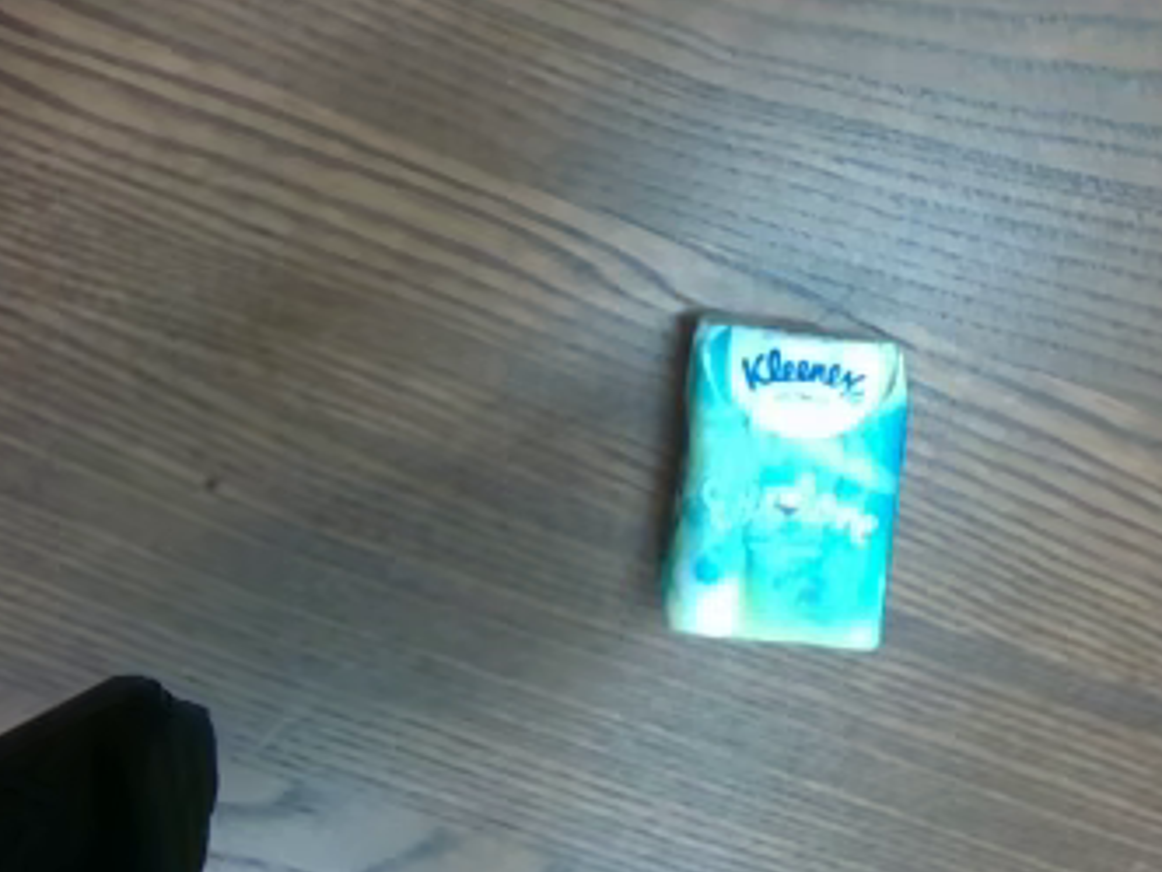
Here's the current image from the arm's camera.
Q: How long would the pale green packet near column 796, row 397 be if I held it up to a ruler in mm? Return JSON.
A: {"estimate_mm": 73}
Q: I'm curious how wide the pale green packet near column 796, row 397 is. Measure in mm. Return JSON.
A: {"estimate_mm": 50}
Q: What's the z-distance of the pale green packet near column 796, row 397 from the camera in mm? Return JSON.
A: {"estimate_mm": 268}
